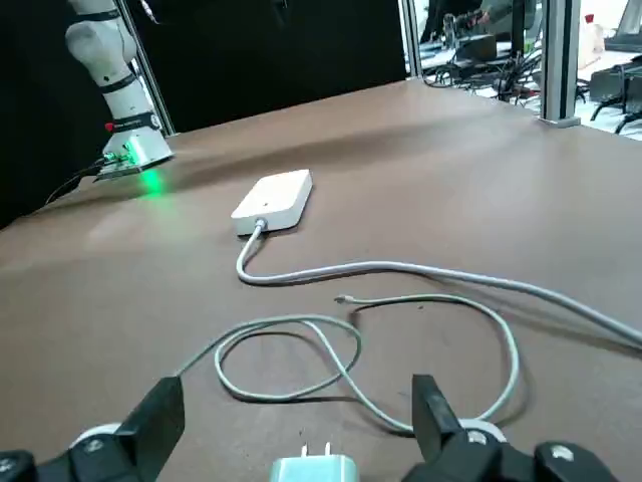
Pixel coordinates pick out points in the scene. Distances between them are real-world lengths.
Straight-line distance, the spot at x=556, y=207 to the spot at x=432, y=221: 12.6 cm.
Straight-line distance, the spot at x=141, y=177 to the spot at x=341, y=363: 96.9 cm.
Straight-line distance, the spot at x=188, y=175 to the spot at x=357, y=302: 74.9 cm.
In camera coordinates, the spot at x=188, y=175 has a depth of 95.0 cm.
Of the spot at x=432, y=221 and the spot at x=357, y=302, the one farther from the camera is the spot at x=432, y=221.
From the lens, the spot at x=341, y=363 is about 27.4 cm away.
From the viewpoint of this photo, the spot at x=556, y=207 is 40.4 cm away.
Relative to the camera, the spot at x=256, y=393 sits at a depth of 26.6 cm.
